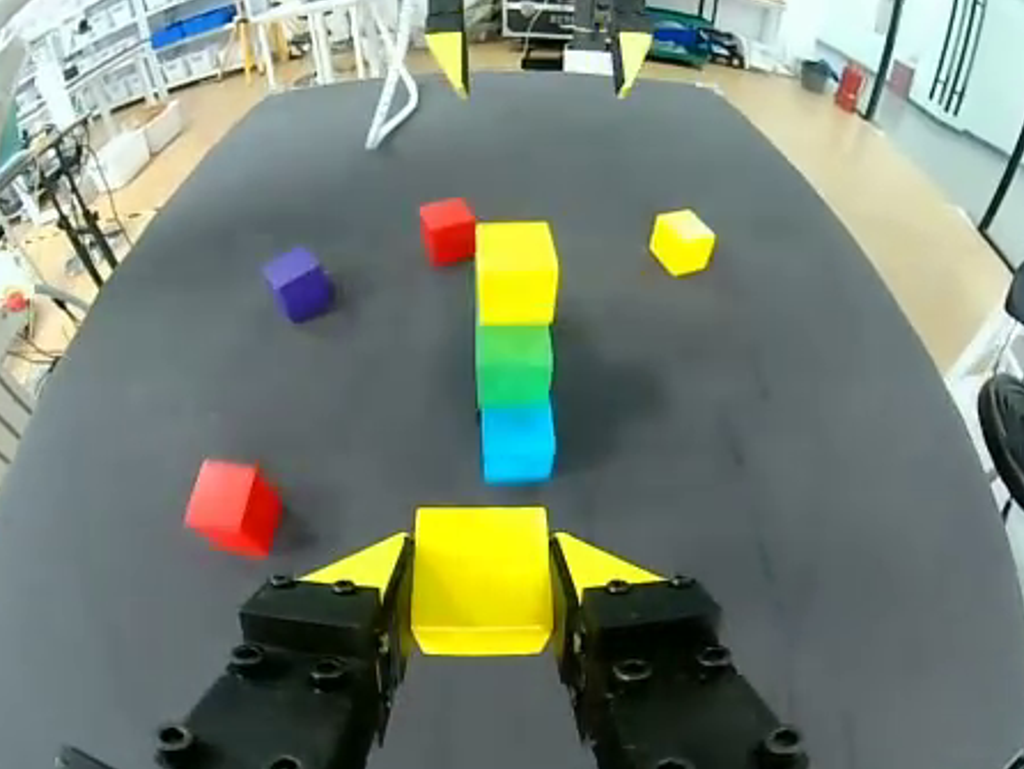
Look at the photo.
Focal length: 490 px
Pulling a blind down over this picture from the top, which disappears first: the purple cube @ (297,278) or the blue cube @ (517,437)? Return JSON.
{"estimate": "the purple cube"}
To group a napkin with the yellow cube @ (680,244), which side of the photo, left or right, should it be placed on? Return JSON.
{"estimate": "right"}
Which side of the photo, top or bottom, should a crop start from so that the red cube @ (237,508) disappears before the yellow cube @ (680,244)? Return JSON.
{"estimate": "bottom"}
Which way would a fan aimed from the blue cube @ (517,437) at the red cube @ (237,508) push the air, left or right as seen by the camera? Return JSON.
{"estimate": "left"}
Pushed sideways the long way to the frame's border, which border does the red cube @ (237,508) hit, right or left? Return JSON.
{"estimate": "right"}
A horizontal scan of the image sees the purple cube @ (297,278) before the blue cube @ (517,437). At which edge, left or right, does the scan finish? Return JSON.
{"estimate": "right"}
